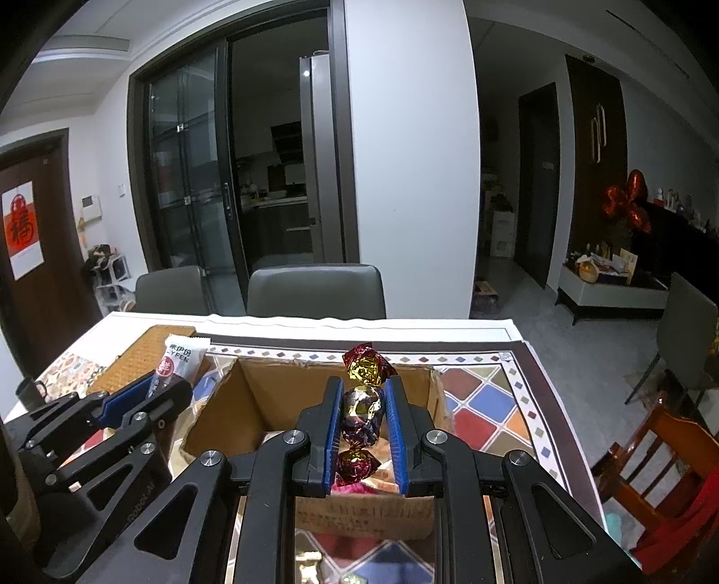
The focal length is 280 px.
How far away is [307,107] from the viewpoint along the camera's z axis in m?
1.24

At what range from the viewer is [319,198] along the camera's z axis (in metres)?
1.46

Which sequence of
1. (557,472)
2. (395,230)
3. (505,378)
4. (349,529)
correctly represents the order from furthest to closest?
1. (395,230)
2. (505,378)
3. (557,472)
4. (349,529)

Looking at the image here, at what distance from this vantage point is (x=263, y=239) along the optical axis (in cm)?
339.4

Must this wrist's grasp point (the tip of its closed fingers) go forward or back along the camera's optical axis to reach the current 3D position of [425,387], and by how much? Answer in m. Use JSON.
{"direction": "forward", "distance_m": 0.160}

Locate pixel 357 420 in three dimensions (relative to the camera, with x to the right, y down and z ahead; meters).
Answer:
(-0.003, 0.044, 0.104)

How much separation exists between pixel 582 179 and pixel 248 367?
2.56 metres

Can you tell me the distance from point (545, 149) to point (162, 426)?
10.448 ft

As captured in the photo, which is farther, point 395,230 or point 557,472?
point 395,230

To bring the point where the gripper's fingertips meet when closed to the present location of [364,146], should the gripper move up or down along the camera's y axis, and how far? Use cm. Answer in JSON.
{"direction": "up", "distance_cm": 78.3}

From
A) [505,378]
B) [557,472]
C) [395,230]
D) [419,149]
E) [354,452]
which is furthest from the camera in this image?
[395,230]

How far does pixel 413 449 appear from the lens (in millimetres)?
73

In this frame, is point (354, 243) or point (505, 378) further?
point (354, 243)

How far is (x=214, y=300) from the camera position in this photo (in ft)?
5.82

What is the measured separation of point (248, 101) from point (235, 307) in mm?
2910

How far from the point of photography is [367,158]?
44.97 inches

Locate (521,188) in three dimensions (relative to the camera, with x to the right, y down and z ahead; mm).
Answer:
(1853, -1414, 2652)

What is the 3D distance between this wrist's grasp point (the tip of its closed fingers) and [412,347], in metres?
0.45

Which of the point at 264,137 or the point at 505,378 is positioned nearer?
the point at 505,378

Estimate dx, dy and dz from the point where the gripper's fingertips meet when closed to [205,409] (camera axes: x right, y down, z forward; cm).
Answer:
(-15.9, 6.4, 10.1)

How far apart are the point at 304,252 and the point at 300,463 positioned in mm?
3521

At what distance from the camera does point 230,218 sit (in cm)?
143.4

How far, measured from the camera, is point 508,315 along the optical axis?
6.604ft

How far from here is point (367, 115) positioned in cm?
103.8

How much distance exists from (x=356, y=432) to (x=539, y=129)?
10.828 feet

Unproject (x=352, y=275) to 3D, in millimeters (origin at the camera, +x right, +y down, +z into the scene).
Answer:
(-27, -84, 692)

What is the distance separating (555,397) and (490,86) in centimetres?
369.9
